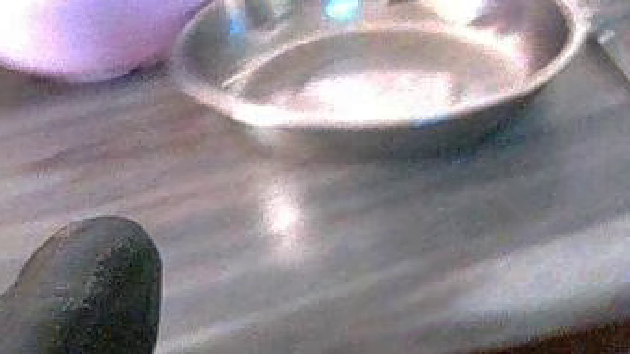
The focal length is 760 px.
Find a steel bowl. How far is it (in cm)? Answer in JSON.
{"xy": [377, 45], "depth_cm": 32.9}
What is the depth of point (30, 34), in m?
0.296
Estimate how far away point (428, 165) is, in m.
0.264
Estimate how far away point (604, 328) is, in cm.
22.1
